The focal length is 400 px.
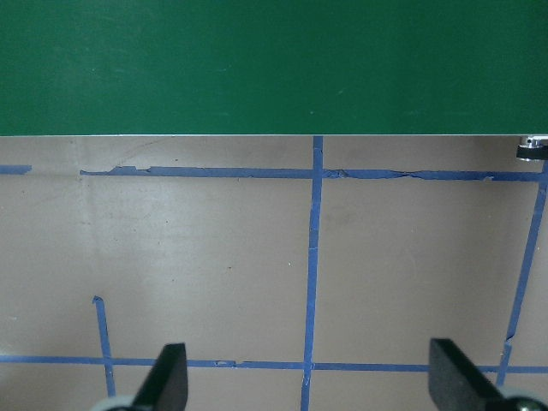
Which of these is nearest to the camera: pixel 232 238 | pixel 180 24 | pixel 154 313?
pixel 180 24

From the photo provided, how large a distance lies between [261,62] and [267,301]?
266 millimetres

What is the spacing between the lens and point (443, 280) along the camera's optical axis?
0.447 m

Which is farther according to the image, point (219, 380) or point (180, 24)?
point (219, 380)

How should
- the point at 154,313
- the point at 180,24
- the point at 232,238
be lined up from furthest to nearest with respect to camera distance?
the point at 154,313, the point at 232,238, the point at 180,24

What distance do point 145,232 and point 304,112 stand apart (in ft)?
0.742

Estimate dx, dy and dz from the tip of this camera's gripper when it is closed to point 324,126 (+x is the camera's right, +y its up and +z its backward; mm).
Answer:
(28, 123, -167)

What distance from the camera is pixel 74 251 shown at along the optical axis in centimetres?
44.5

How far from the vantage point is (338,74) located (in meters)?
0.319

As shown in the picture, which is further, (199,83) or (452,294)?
(452,294)

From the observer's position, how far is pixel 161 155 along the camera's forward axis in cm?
41.2

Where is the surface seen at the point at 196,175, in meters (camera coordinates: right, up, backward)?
(-0.083, 0.032, -0.418)

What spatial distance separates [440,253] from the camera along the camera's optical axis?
0.438 m

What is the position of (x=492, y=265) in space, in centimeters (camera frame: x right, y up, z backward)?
(24.1, -6.7, -44.1)

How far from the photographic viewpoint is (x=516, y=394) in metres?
0.490

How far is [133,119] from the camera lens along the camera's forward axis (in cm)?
32.9

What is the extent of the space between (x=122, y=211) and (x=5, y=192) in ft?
0.417

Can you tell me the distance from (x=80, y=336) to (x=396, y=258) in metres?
0.384

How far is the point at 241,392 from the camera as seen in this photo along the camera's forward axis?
497 mm

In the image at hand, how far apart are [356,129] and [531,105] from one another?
0.142 metres

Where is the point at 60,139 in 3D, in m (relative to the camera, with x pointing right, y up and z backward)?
(-0.221, 0.068, -0.409)

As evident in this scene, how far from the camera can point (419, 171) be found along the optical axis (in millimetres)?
412

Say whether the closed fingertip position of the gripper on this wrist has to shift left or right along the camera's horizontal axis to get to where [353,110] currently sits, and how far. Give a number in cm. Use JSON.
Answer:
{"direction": "right", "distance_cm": 5.1}

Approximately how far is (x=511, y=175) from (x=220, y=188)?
30.3cm

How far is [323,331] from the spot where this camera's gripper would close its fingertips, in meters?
0.325

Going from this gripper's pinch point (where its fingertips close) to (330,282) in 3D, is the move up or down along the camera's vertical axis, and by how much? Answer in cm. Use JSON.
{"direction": "down", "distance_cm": 3.0}

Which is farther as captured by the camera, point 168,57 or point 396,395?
point 396,395
